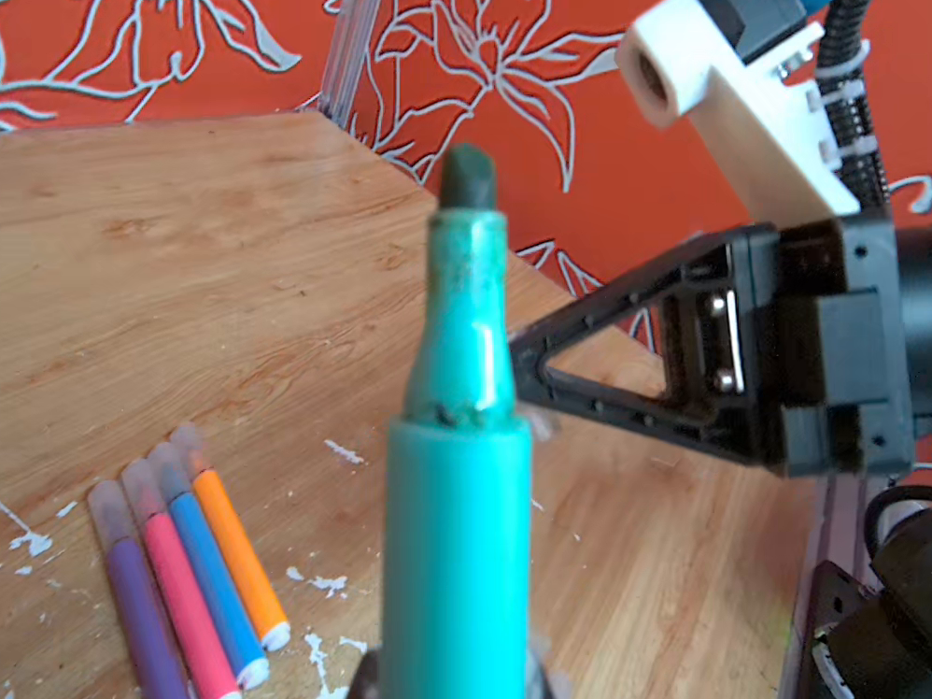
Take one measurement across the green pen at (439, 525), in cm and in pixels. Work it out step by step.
True size ≈ 1.4 cm
Opposite edges: (386, 524), (529, 527)
Size in pixels = √((529 - 386)² + (527 - 524)²) = 143 px
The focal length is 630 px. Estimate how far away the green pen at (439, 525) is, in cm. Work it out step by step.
Distance = focal length × true size / size in pixels = 630 × 1.4 / 143 = 6.2 cm
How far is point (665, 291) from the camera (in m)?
0.190
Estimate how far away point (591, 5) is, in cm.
68.5
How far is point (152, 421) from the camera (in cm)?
37.8
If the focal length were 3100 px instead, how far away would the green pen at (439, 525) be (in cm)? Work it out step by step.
Distance = focal length × true size / size in pixels = 3100 × 1.4 / 143 = 30.3 cm
